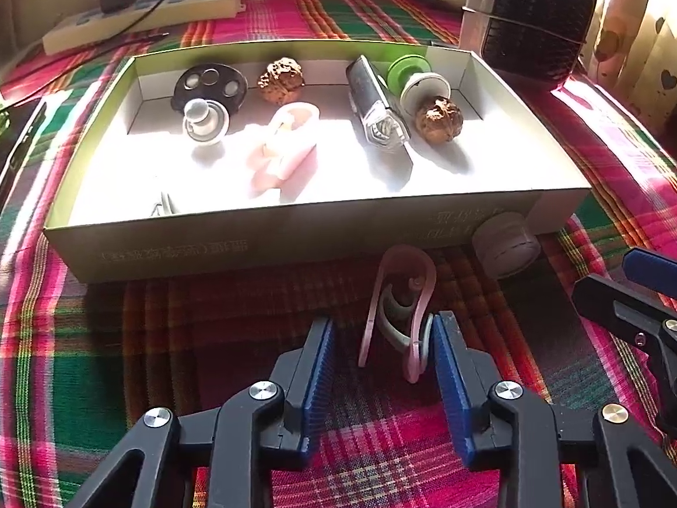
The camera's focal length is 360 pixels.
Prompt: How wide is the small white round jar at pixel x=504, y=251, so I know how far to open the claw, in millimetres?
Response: 26 millimetres or so.

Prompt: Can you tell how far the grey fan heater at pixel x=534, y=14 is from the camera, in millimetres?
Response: Approximately 242 millimetres.

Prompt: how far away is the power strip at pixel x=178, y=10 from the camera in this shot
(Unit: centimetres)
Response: That's 28.6 centimetres.

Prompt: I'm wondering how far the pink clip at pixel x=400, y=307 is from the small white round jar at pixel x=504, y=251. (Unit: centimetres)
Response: I get 4.9 centimetres.

